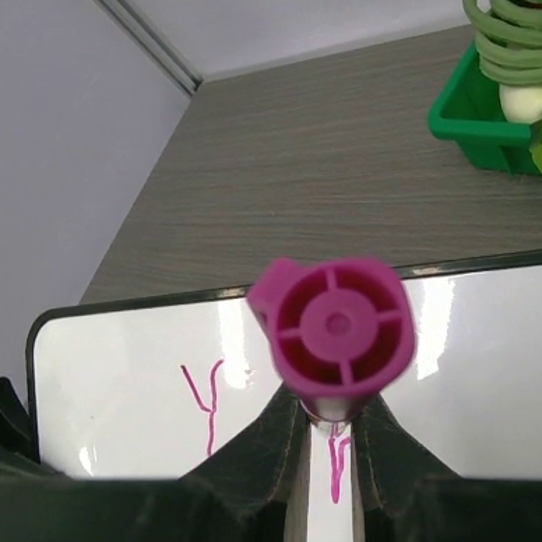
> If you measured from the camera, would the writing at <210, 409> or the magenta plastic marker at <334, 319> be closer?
magenta plastic marker
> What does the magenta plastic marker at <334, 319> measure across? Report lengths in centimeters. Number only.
1.6
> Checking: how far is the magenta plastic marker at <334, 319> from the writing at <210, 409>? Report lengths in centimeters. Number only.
21.5
